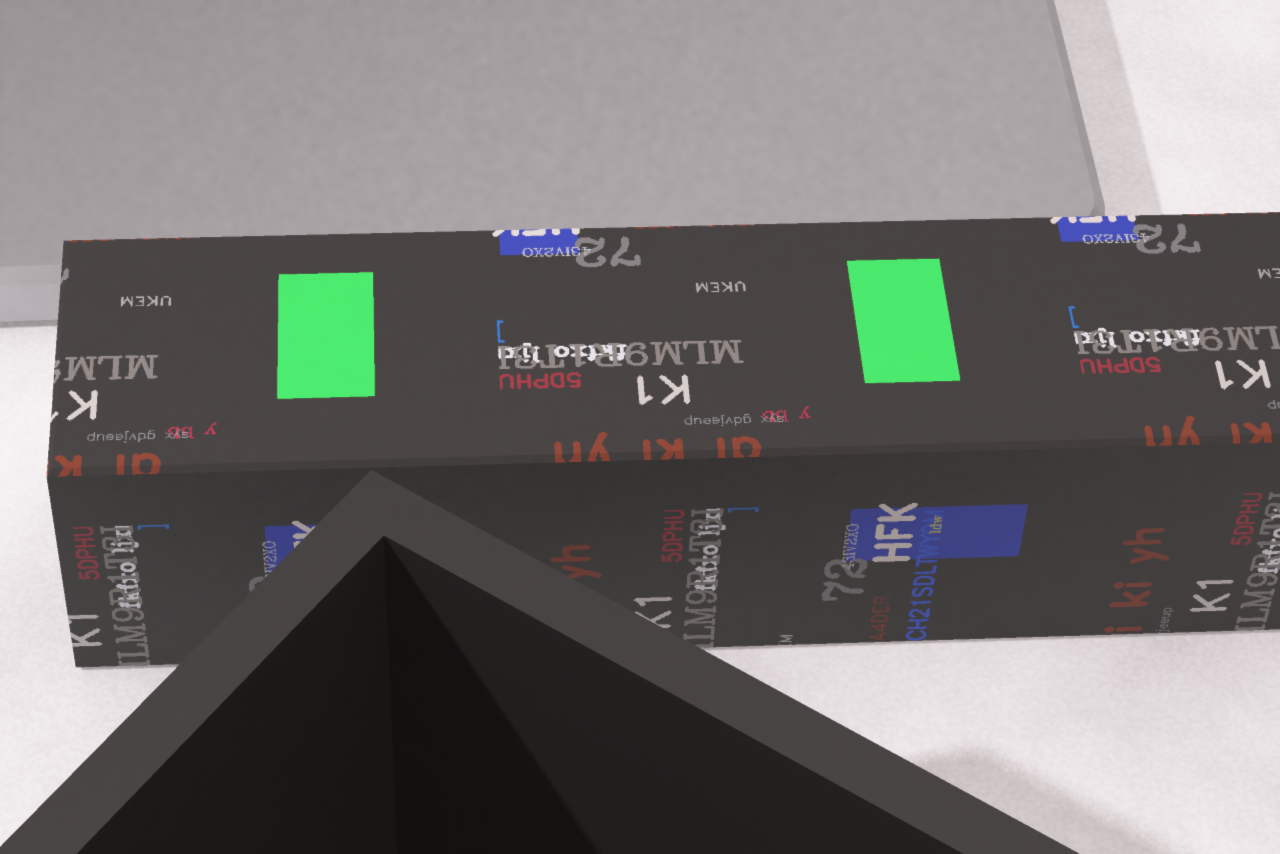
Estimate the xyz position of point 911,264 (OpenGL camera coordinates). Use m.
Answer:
(0.039, 0.023, -0.477)

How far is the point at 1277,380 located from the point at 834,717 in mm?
78

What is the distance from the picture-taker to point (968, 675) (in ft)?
1.581

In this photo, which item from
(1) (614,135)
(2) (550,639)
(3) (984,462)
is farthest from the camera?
(1) (614,135)

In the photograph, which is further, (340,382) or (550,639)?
(340,382)

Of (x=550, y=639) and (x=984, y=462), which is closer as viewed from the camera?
(x=550, y=639)

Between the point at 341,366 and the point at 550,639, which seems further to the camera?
the point at 341,366

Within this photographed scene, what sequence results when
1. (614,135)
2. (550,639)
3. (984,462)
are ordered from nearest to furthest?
(550,639) < (984,462) < (614,135)

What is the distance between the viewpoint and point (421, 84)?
545mm

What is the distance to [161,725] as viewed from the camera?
0.378m

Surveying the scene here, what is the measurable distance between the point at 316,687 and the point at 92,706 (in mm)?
83

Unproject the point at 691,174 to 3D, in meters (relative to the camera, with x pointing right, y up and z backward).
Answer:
(0.008, 0.040, -0.533)

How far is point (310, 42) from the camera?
55.1 cm

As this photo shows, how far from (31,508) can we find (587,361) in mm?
93

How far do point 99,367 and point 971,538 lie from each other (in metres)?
0.123

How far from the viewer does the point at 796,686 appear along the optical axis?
48.0cm

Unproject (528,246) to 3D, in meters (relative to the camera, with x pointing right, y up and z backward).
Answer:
(-0.016, 0.026, -0.477)

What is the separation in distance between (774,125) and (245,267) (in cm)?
10.7

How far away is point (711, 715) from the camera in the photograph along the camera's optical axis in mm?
382

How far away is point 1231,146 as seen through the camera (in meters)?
0.559

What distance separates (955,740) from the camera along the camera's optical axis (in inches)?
18.66

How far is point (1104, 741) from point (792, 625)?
0.047 meters

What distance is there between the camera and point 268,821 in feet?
1.333
